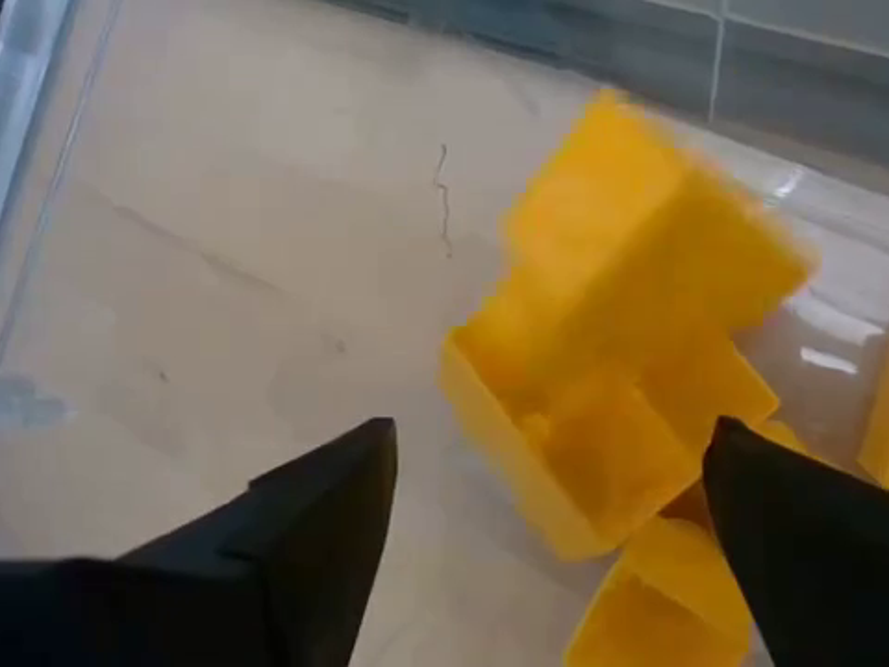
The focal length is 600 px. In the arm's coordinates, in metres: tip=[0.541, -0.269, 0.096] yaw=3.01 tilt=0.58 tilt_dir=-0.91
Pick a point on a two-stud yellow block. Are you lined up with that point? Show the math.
Two-stud yellow block: at (597, 371)
Spot straight below the gripper: (616, 418)
Error right in the picture ~ -0.003 m
Error up in the picture ~ 0.012 m
Picture right, in the arm's axes = (cos(yaw), sin(yaw)) = (cos(3.01), sin(3.01)) = (-0.991, 0.131)
Picture up, in the arm's axes = (-sin(yaw), cos(yaw)) = (-0.131, -0.991)
Move = error right * picture right + error up * picture up = -0.003 * (-0.991, 0.131) + 0.012 * (-0.131, -0.991) = (0.001, -0.012) m
Goal = tip + move = (0.541, -0.269) + (0.001, -0.012) = (0.542, -0.281) m
Distance to move = sqrt(0.001**2 + (-0.012)**2) = 0.012 m
Lined up (within 0.02 m)? 0.012 < 0.02, so yes
